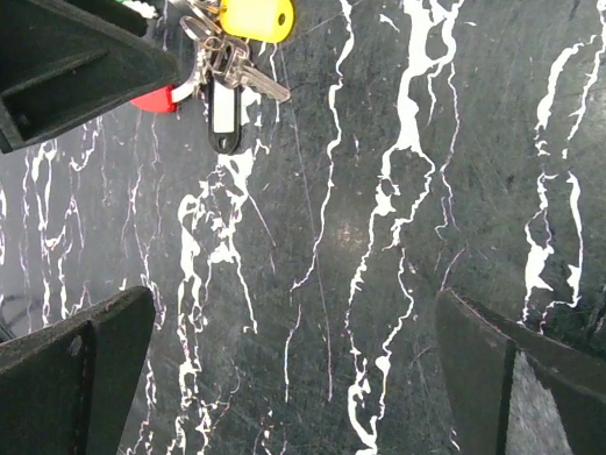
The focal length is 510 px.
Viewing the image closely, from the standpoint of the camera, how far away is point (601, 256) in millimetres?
158

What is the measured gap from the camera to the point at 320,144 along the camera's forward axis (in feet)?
0.754

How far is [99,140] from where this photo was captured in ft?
1.182

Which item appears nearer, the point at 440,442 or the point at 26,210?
the point at 440,442

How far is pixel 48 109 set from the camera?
0.222 metres

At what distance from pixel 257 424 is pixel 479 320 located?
0.657 ft

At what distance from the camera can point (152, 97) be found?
298 mm

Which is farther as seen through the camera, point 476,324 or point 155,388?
point 155,388

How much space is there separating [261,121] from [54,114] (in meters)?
0.093

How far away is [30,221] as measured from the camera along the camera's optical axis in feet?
1.493

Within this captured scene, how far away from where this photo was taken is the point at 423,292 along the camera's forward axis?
202 mm

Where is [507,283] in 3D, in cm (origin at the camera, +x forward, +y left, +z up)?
(17.8, -7.4, -2.0)

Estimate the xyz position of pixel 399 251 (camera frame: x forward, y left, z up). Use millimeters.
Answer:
(207, -40, -10)

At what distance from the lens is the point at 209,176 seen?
0.931ft

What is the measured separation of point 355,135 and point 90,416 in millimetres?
151

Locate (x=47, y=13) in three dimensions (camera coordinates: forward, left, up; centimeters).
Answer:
(20.4, 10.2, 8.5)

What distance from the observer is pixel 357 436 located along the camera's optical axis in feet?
0.757

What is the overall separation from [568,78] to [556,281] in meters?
0.067

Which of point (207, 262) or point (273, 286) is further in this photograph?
point (207, 262)

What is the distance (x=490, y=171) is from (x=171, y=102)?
0.191 m

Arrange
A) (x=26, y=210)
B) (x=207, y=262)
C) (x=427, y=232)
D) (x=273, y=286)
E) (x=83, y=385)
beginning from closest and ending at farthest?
(x=83, y=385) < (x=427, y=232) < (x=273, y=286) < (x=207, y=262) < (x=26, y=210)

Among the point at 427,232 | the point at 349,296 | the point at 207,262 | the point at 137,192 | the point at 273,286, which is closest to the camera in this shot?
the point at 427,232

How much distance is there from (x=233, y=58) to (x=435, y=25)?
0.113 m
